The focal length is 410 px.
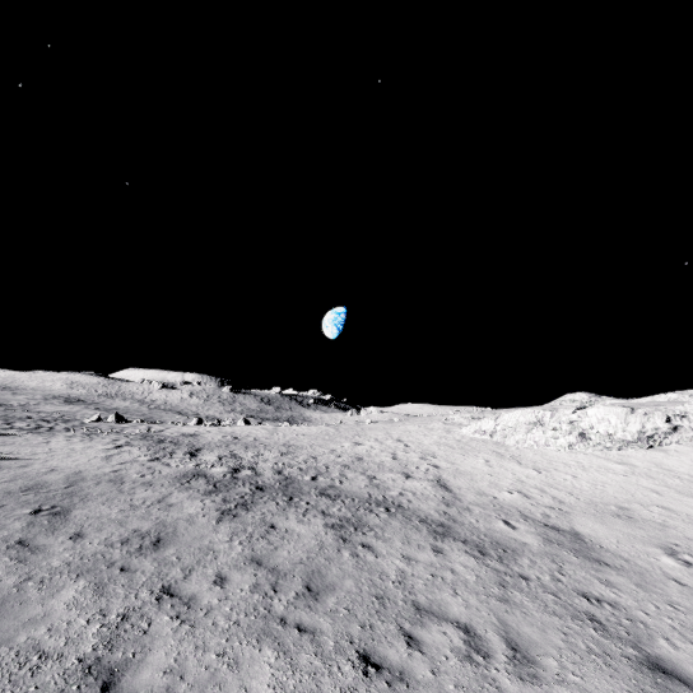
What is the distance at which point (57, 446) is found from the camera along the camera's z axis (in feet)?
72.6

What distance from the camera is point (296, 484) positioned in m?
16.7

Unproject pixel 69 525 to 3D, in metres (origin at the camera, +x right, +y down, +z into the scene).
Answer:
(-7.19, 4.71, 10.39)

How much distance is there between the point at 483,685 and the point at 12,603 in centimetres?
811

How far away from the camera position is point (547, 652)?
7029mm

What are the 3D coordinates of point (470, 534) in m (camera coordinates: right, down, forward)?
(3.86, 5.89, 12.25)

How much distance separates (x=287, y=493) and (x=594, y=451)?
57.2ft

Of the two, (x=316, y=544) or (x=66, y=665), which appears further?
(x=316, y=544)

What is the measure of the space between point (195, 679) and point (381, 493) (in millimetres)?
11008

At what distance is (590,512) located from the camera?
47.2 feet

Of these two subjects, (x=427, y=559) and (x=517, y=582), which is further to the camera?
(x=427, y=559)

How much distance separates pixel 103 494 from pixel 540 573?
13.3 m

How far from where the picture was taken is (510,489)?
672 inches

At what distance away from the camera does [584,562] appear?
10686mm

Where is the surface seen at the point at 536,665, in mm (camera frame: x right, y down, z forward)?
(3304, 5561, 6695)

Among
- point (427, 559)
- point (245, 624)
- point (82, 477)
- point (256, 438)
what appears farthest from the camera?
point (256, 438)

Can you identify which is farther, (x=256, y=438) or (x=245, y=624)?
(x=256, y=438)

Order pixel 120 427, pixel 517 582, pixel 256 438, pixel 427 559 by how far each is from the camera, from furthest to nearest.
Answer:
pixel 120 427 → pixel 256 438 → pixel 427 559 → pixel 517 582

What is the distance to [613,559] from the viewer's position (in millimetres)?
10945

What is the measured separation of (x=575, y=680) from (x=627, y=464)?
1670 centimetres

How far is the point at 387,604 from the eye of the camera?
8.19 meters

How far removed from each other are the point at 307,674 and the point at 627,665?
5.70m

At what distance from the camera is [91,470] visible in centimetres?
1624
